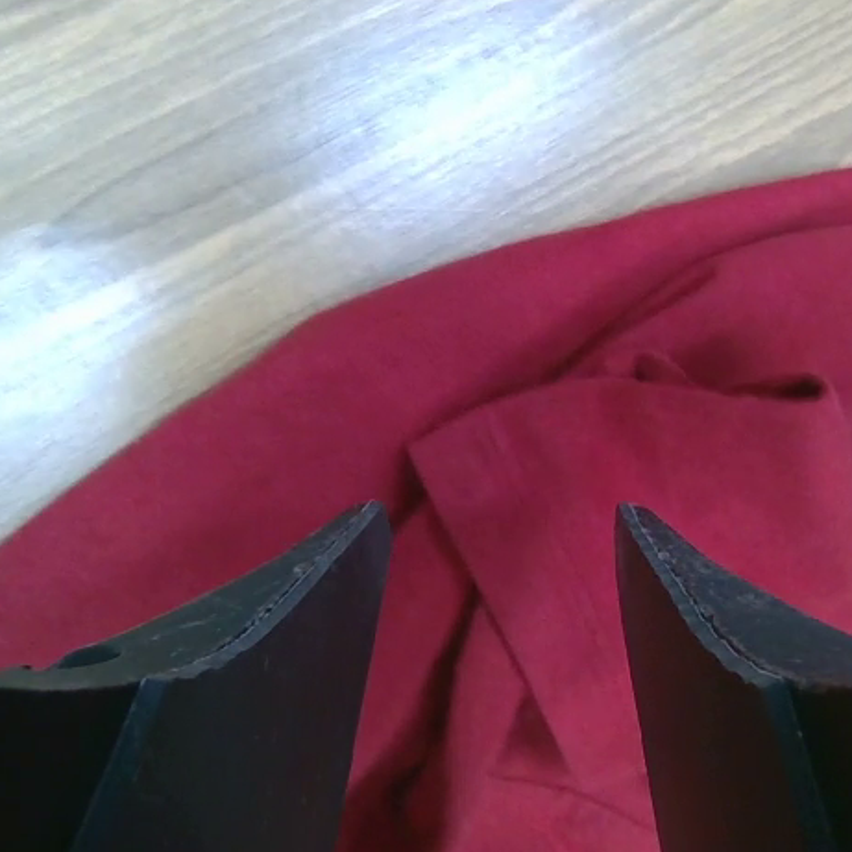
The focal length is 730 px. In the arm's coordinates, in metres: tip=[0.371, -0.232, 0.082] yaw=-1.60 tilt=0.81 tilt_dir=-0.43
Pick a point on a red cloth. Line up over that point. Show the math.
Red cloth: pixel (754, 363)
Where the gripper would land: (450, 481)
Error right in the image ≈ 0.093 m
Error up in the image ≈ 0.027 m
Image right, in the arm's axes = (cos(yaw), sin(yaw)) = (cos(-1.60), sin(-1.60)) = (-0.029, -1.000)
Image up, in the arm's axes = (-sin(yaw), cos(yaw)) = (1.000, -0.029)
Move = error right · image right + error up · image up = 0.093 · (-0.029, -1.000) + 0.027 · (1.000, -0.029) = (0.024, -0.094) m
Goal = tip + move = (0.371, -0.232) + (0.024, -0.094) = (0.395, -0.326) m
Length of the move = √(0.024² + (-0.094)²) = 0.097 m
Lined up before the move (within 0.02 m)? 0.097 ≥ 0.02, so no
